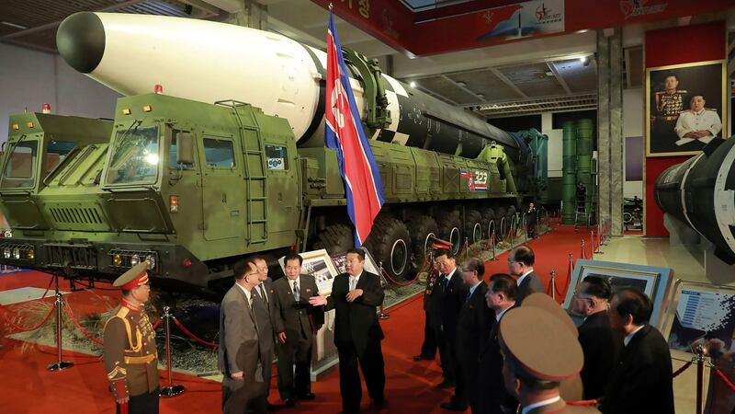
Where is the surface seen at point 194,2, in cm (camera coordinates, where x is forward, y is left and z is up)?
(991, 347, 410)

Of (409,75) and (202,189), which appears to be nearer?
(202,189)

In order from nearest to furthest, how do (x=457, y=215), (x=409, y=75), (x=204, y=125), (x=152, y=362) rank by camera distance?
(x=152, y=362) < (x=204, y=125) < (x=457, y=215) < (x=409, y=75)

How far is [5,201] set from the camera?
5.52 m

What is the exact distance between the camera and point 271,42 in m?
6.40

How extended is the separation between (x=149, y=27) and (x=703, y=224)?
5950 millimetres

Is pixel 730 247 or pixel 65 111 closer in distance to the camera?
pixel 730 247

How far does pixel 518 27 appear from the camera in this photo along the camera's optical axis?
40.2 ft

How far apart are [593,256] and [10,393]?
8296 millimetres

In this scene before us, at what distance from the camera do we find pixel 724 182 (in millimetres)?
3896

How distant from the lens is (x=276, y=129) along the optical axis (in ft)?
18.6

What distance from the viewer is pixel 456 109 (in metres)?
12.2

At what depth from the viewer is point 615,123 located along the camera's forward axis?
43.0 feet

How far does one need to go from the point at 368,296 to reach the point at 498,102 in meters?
19.8

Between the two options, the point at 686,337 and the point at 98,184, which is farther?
the point at 98,184

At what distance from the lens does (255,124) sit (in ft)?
17.6

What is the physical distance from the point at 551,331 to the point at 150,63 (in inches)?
200

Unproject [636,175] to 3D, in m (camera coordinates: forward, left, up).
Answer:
(20.50, -11.15, 1.31)

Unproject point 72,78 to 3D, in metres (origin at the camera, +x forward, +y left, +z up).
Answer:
(13.34, 7.97, 3.46)

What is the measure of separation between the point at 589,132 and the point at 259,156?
18.2 metres

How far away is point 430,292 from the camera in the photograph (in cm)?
487

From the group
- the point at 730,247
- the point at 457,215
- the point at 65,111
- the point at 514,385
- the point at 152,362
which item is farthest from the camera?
the point at 65,111

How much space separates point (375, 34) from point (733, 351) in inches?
413
